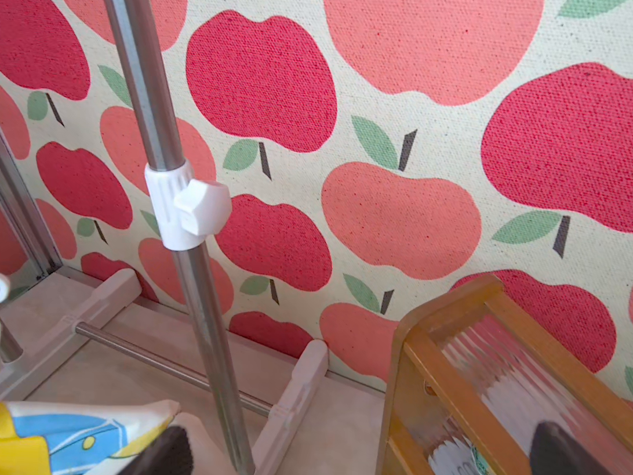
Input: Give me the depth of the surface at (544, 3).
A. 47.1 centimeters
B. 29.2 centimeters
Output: B. 29.2 centimeters
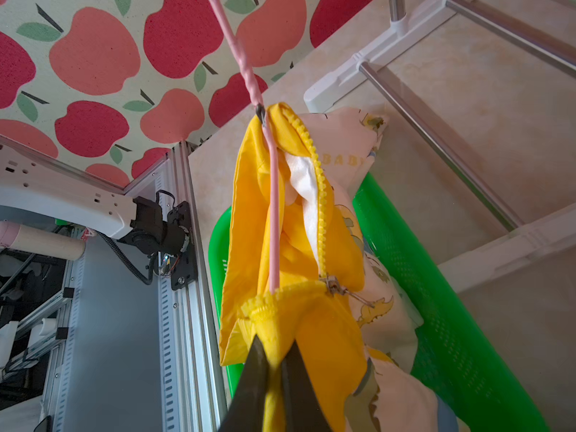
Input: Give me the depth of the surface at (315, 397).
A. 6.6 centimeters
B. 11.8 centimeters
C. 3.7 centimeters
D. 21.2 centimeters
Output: A. 6.6 centimeters
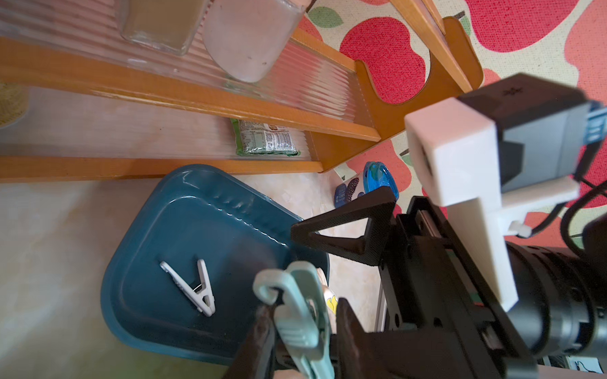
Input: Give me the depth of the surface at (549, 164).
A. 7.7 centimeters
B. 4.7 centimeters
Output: A. 7.7 centimeters
